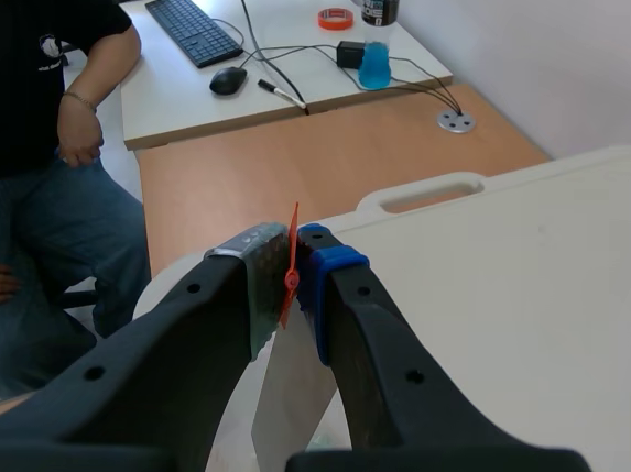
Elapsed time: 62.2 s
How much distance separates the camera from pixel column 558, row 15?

650 millimeters.

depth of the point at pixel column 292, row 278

121 millimeters.

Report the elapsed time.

62.2 s

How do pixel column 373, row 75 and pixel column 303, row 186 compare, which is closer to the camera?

Pixel column 303, row 186.

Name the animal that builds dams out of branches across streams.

The beaver

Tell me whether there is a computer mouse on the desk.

Yes, there is a black mouse on the desk.

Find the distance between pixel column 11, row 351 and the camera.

846 millimeters.

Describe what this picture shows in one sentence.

A dark two-fingered gripper holds a thin red item above a pale board, with a desk and a seated person in the background.

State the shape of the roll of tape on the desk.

Round, like a ring

